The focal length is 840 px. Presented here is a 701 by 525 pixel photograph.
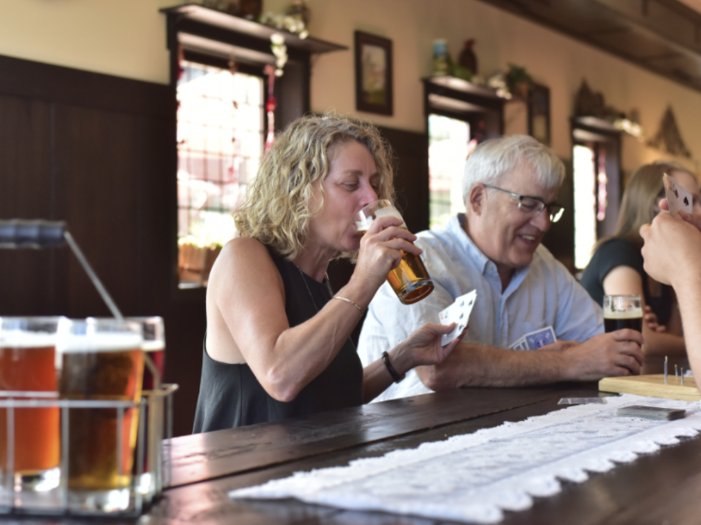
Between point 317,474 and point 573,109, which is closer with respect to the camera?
point 317,474

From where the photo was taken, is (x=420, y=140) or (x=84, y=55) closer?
(x=84, y=55)

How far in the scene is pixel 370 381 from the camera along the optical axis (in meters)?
1.97

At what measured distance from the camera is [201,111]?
4.55m

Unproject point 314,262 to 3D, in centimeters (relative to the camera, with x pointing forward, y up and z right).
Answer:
(196, 0, -8)

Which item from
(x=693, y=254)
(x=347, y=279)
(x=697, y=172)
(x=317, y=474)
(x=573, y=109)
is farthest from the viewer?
(x=697, y=172)

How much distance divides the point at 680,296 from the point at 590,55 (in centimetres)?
722

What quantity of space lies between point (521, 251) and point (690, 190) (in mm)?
1143

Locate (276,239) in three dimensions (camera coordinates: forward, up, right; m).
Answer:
(1.88, 0.05, -0.17)

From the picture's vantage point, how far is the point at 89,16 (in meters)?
3.78

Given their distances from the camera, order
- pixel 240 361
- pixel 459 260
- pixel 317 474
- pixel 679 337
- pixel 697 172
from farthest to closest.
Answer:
pixel 697 172, pixel 679 337, pixel 459 260, pixel 240 361, pixel 317 474

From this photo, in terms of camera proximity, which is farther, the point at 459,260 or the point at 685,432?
the point at 459,260

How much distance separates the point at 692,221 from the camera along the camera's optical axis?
5.03ft

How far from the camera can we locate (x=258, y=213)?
1.93 meters

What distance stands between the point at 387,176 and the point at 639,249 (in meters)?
1.57

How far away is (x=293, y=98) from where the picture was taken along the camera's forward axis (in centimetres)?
489

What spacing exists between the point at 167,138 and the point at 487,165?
83.5 inches

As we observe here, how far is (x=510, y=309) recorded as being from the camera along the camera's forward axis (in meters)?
2.47

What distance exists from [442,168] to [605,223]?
2.86 metres

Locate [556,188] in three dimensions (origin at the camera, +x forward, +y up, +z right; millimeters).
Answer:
(2500, 222, 619)

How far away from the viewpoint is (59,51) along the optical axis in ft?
12.0

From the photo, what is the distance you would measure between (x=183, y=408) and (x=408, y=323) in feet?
7.38

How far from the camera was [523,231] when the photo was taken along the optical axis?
245cm
